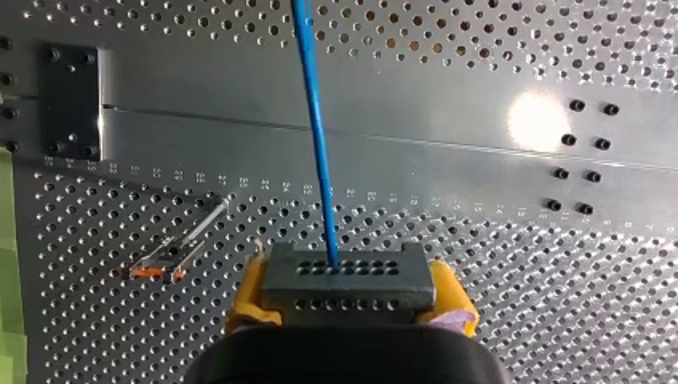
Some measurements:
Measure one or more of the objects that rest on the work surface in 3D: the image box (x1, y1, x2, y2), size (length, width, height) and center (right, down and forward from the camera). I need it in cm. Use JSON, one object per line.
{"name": "metal tool with orange tip", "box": [122, 198, 229, 283], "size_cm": [7.4, 2.6, 16.2], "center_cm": [-11.4, 3.3, 37.5]}

